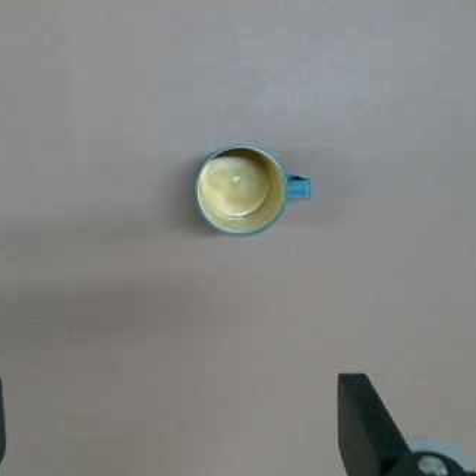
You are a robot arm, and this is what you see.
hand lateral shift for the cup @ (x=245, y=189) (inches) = right by 2.1
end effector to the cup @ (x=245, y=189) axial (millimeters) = 435
